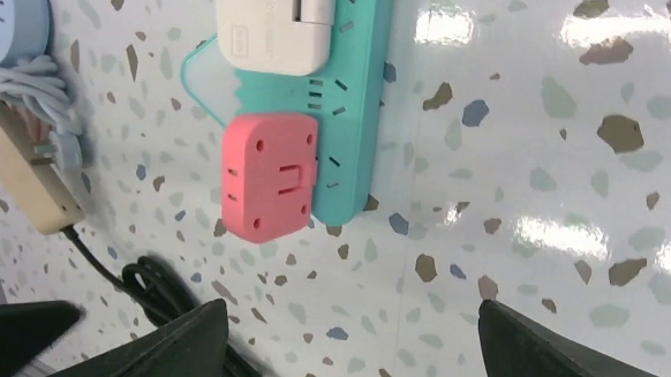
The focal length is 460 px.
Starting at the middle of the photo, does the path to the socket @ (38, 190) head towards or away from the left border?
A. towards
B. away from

A

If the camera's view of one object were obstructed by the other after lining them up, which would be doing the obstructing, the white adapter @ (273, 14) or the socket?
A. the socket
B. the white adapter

B

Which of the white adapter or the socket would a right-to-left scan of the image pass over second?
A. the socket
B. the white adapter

A

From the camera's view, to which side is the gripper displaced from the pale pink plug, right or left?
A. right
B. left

A

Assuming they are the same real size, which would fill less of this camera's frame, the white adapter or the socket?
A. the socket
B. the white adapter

A

